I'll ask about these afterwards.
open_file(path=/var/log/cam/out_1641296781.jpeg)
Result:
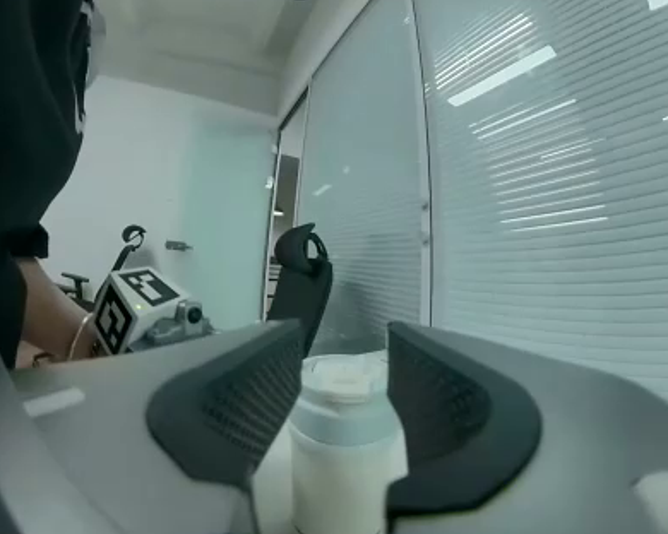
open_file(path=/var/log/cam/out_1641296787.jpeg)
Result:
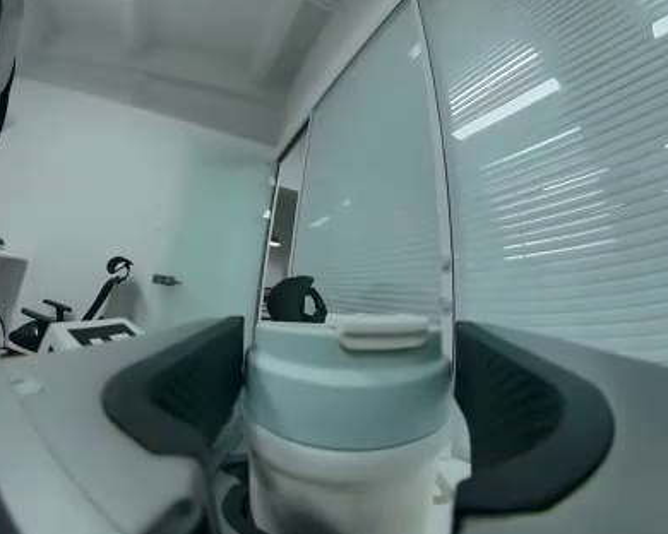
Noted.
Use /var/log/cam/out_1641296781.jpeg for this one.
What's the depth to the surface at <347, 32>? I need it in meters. Approx. 1.17 m.
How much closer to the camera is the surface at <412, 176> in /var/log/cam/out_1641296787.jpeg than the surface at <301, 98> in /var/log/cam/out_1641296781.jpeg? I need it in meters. 1.20 m.
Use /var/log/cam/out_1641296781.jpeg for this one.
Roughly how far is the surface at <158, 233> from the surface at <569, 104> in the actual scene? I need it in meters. Approx. 2.76 m.
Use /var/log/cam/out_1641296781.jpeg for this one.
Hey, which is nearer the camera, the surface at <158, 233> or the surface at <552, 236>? The surface at <552, 236>.
